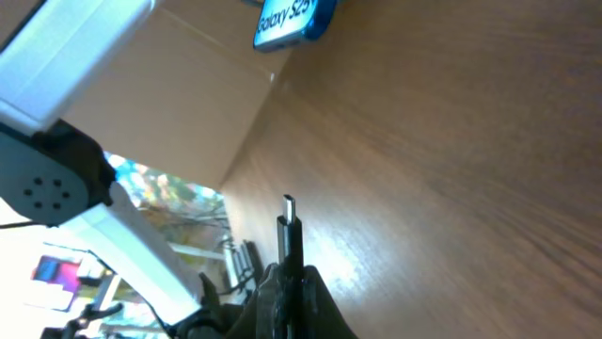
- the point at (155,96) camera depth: 0.800 metres
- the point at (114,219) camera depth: 0.320 metres
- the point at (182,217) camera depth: 2.462 metres
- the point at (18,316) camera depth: 2.132 metres
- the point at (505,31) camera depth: 0.352 metres
